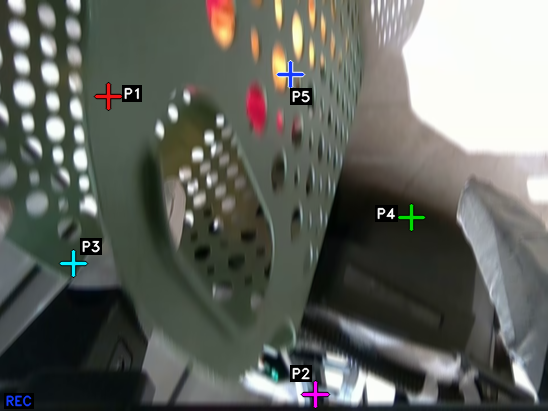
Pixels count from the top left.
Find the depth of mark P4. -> About 54.7 cm from the camera.
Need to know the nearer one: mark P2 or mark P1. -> mark P1
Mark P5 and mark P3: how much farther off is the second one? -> About 18.9 cm further away.
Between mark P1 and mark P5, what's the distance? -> My estimate is 12.6 cm.
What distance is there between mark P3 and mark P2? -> Around 51.7 cm, point to point.
